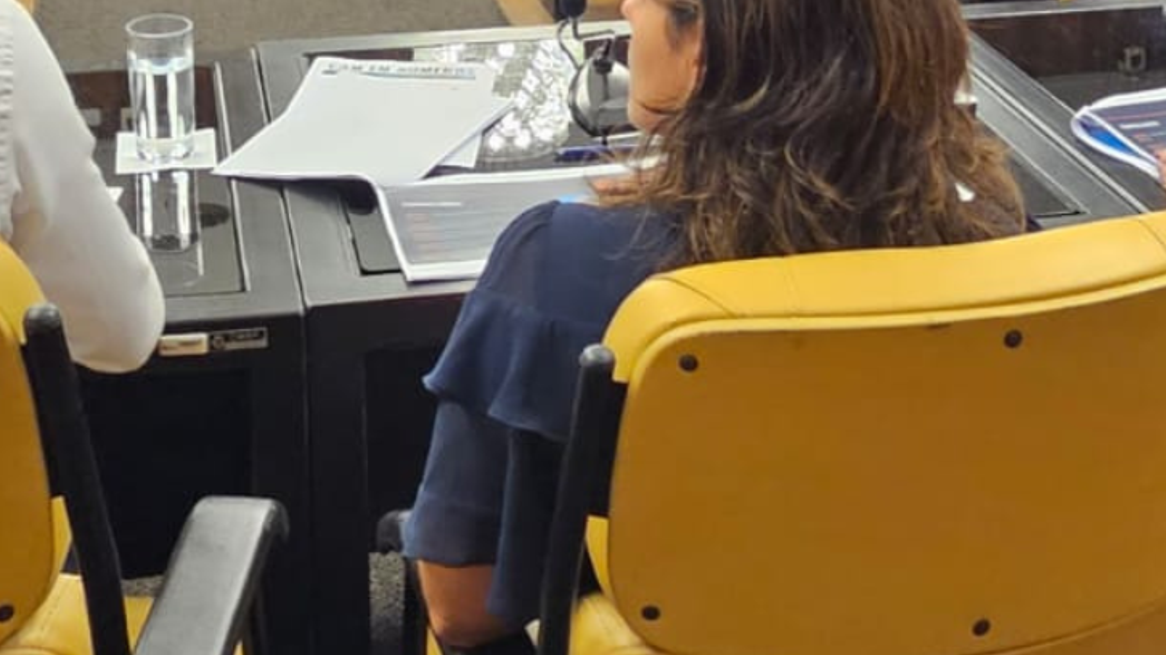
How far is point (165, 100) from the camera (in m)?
2.268
